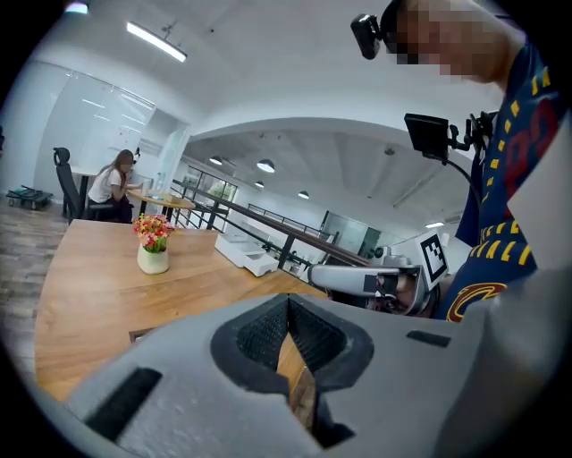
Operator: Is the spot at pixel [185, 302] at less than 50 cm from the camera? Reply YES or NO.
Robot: YES.
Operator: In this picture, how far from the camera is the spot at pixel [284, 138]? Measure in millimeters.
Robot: 3323 mm.
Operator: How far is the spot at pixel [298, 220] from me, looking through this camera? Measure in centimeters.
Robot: 639.2 cm.
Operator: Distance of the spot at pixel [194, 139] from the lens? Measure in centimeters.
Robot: 246.7 cm.
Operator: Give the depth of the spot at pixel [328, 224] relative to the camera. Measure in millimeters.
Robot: 6089 mm.
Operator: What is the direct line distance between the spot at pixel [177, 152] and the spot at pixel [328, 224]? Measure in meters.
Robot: 5.979 m.
